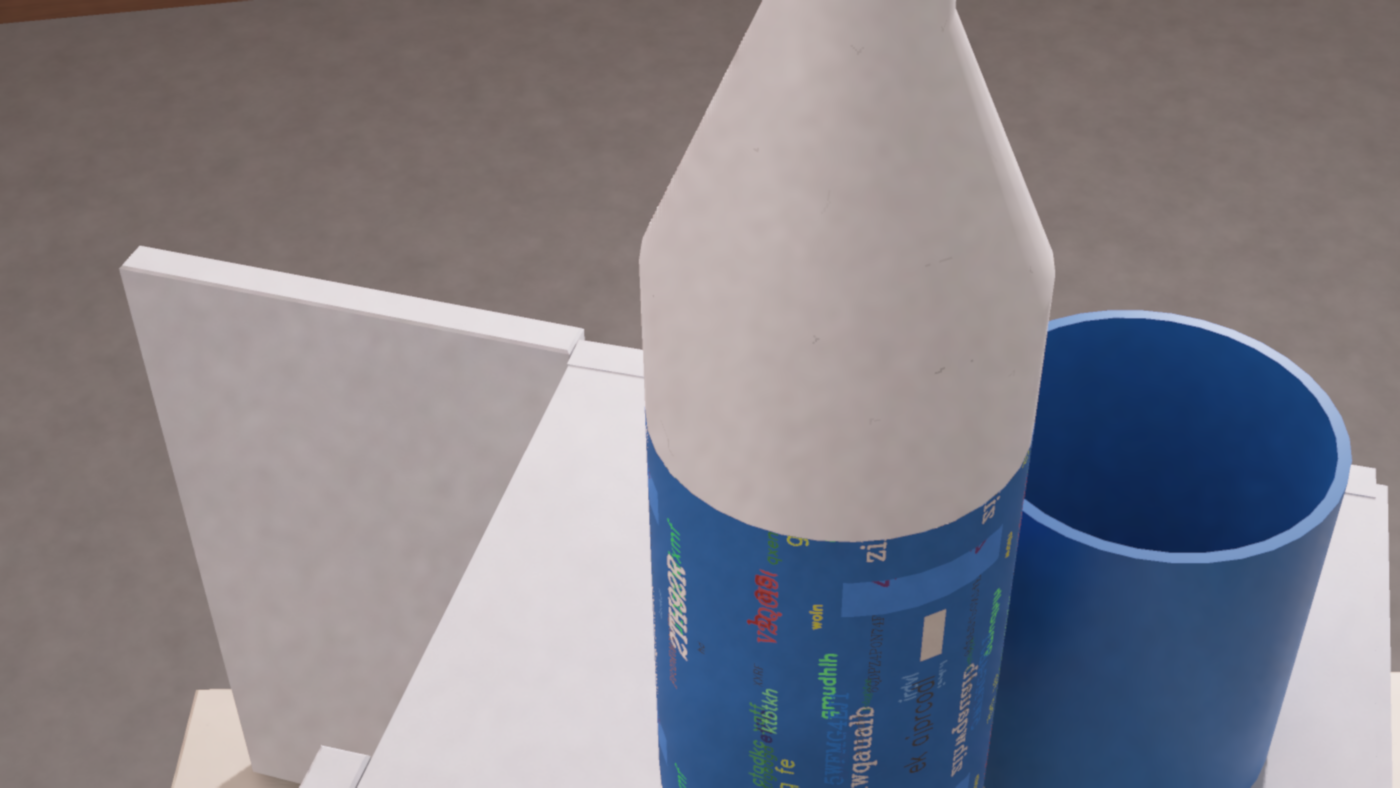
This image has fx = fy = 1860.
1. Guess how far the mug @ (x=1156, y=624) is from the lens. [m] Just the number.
0.42
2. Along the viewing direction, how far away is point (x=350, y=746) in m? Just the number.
0.80
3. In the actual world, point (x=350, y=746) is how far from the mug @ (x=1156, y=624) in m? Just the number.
0.47
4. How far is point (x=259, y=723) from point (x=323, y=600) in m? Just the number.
0.10
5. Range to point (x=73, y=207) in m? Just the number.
2.52
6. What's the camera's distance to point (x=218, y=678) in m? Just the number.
1.88
